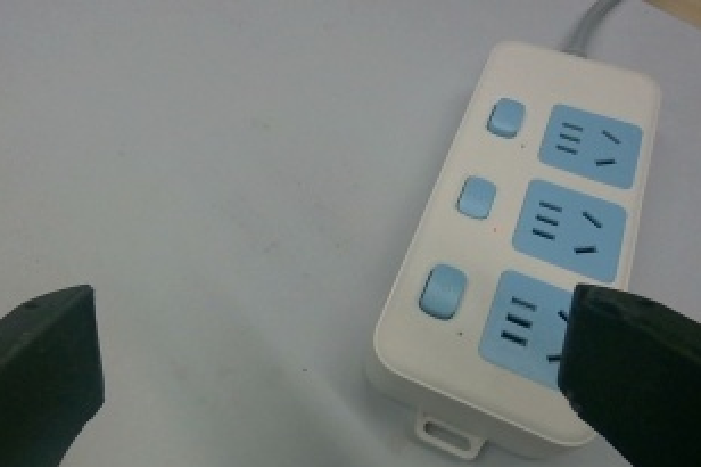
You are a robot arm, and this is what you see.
would the socket at (570, 231) be more than 0.08 m across
Return a boolean.
=> False
The little blue button at (442, 292) — how wide is it in reality (m)?
=> 0.011
